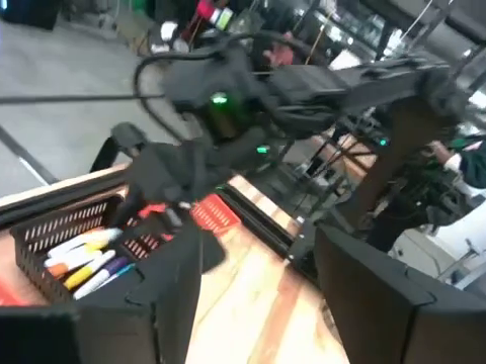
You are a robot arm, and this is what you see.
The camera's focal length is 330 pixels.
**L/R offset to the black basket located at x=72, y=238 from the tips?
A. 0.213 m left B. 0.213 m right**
A

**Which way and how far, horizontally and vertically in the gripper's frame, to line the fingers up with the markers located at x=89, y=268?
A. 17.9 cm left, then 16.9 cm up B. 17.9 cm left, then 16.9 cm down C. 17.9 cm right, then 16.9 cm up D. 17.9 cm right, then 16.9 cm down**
B

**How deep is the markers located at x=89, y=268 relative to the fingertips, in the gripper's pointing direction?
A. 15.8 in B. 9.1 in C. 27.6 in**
B

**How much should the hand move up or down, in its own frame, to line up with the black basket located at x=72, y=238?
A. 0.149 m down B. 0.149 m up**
A

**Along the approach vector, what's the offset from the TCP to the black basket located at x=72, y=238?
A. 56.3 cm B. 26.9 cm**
B

